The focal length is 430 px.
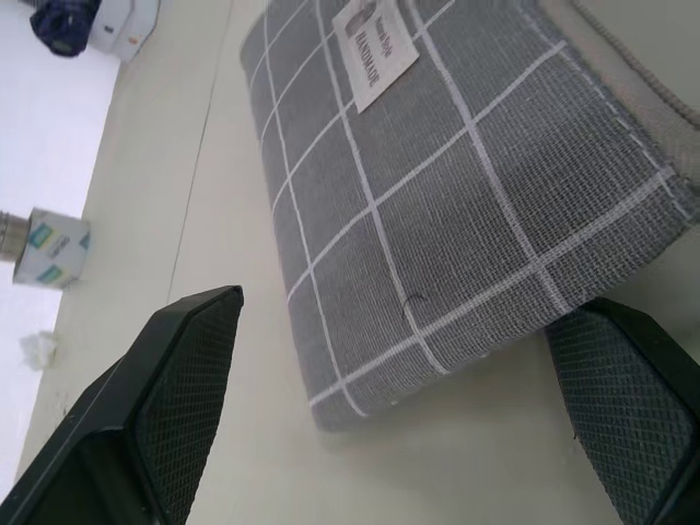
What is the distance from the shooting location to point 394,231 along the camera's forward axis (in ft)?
0.365

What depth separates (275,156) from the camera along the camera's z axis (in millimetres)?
172

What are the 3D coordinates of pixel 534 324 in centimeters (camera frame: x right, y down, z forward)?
(3.6, 1.2, 8.3)

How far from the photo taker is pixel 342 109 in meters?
0.139

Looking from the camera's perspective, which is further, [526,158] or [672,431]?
[526,158]

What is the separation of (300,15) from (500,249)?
0.486 ft

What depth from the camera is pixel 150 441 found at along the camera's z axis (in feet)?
0.199

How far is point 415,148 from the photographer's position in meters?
0.111

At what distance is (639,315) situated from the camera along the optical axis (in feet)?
0.246

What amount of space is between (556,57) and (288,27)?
138mm

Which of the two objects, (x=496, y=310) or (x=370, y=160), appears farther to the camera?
(x=370, y=160)

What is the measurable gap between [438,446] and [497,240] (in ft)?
0.201

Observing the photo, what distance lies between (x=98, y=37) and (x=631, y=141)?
0.645 m

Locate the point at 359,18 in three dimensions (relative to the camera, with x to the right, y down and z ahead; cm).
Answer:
(0.3, -8.2, 14.3)

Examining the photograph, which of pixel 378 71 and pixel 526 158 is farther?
pixel 378 71

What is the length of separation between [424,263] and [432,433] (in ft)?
0.162

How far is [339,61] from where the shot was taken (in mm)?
148

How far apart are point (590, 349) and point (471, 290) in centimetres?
2.5

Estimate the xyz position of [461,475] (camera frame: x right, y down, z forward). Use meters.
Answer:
(0.029, 0.055, 0.111)

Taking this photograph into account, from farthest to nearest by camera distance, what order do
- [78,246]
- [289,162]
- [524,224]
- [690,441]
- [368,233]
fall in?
[78,246] → [289,162] → [368,233] → [524,224] → [690,441]

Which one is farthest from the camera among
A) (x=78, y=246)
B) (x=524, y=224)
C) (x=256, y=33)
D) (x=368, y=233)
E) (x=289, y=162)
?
(x=78, y=246)

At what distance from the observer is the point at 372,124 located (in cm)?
12.6

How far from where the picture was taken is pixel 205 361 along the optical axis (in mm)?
78
